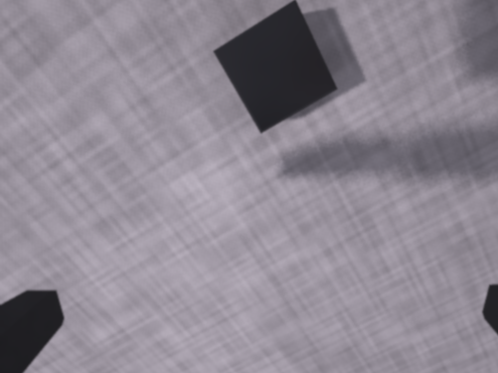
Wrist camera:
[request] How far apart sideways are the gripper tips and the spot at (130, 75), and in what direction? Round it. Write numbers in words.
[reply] seven centimetres left
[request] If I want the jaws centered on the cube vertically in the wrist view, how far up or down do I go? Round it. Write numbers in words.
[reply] six centimetres up
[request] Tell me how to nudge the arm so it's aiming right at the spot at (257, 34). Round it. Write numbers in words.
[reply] one centimetre left, seven centimetres up
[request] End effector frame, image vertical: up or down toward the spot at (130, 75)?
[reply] up
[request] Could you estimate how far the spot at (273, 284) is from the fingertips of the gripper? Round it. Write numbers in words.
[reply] thirteen centimetres
